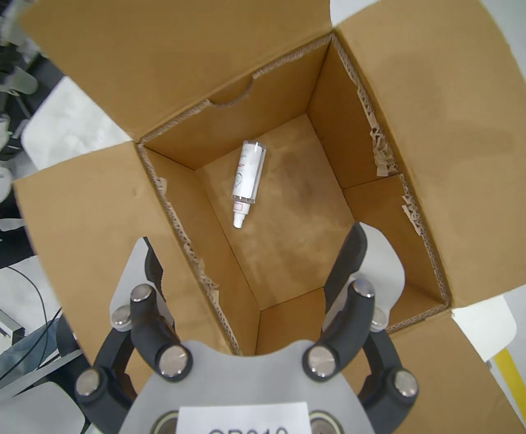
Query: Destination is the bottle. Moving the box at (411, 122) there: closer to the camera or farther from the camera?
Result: Farther
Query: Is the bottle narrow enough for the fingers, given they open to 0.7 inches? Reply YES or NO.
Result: NO
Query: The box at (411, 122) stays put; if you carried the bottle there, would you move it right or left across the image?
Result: Right
